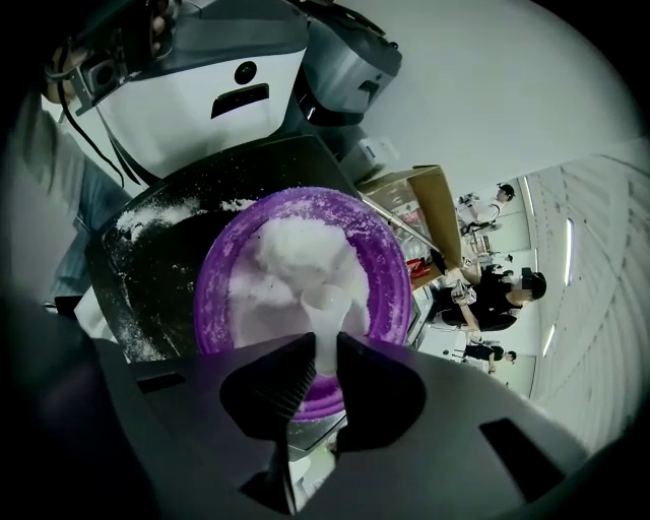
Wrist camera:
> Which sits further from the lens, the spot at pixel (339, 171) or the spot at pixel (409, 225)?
the spot at pixel (409, 225)
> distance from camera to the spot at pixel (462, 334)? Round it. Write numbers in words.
two hundred fourteen centimetres
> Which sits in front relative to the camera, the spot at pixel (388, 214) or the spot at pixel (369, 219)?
the spot at pixel (369, 219)
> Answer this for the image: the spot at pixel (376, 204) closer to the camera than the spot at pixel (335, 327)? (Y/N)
N
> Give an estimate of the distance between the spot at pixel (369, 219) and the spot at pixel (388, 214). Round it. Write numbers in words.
forty-seven centimetres
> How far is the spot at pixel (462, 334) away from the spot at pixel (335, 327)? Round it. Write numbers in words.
three hundred fifty-one centimetres
